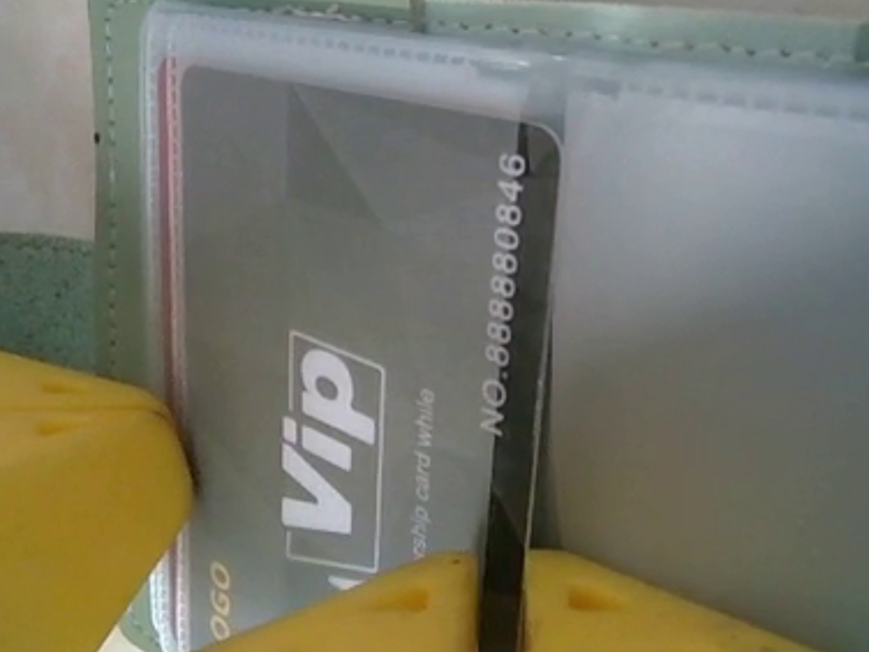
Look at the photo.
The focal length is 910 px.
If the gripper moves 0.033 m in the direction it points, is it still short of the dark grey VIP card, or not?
no
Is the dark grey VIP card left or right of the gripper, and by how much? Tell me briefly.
My estimate is 0.015 m to the left.
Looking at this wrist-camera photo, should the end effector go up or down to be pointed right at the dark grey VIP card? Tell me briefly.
Looks like up.
